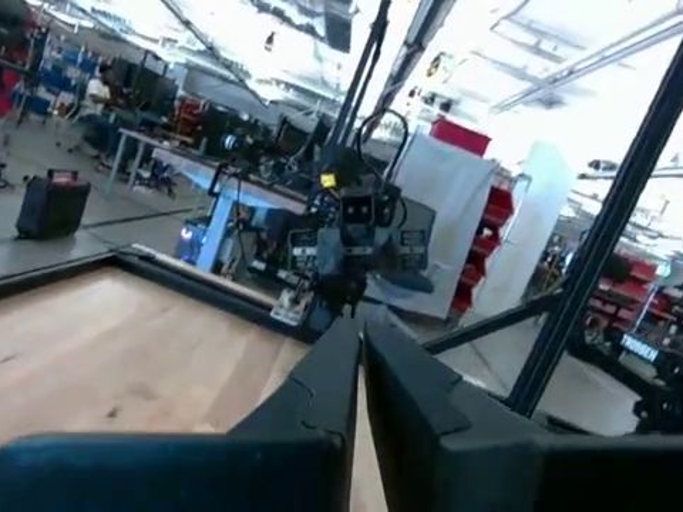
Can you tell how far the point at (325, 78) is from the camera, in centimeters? 482.6 cm
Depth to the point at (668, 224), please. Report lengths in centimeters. 456.8 cm
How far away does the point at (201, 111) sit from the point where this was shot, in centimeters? 486.1 cm
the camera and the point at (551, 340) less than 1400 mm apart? yes
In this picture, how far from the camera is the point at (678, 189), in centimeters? 455.4 cm
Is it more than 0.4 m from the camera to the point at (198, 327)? yes
